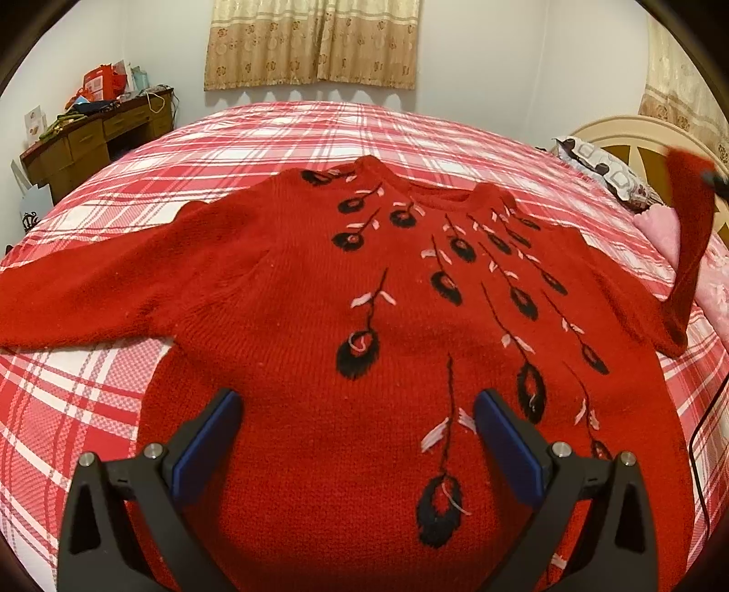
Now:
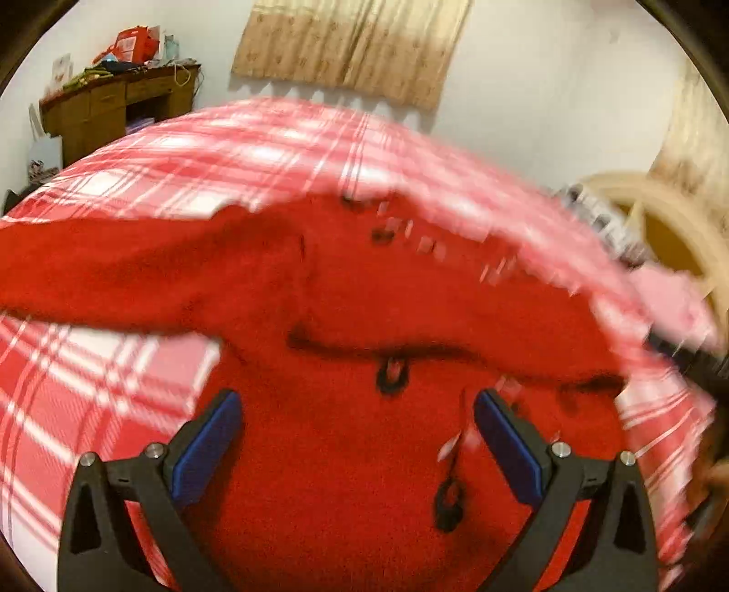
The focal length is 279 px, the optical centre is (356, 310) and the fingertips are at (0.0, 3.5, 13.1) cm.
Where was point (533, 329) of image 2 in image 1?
[541, 282]
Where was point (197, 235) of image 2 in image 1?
[157, 239]
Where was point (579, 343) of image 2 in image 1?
[597, 293]
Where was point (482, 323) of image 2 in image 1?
[476, 281]
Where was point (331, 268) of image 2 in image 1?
[295, 246]
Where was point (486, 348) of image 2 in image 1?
[484, 309]
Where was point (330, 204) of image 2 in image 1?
[292, 183]
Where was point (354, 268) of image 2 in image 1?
[316, 241]
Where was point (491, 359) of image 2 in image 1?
[491, 322]
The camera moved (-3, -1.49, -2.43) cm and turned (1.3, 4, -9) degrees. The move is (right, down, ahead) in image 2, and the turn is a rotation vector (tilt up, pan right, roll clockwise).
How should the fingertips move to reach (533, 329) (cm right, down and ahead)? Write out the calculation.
Match in image 1: (541, 282)
Lens distortion: too large to triangulate
Estimated depth: about 20.2 cm
Right of the camera: about 15.0 cm
Down from the camera: about 1.6 cm
Offset = (right, down, depth) - fingertips = (15.0, 1.6, 20.2) - (0.0, 3.5, 13.1) = (15.0, -1.9, 7.1) cm
Is that point where the fingertips would close? no
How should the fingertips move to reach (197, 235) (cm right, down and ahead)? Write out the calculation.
Match in image 1: (157, 239)
Lens distortion: too large to triangulate
Estimated depth: about 17.0 cm
Right of the camera: about -11.3 cm
Down from the camera: about -5.3 cm
Offset = (right, down, depth) - fingertips = (-11.3, -5.3, 17.0) - (0.0, 3.5, 13.1) = (-11.3, -8.8, 3.9) cm
Is that point where the fingertips would close? no
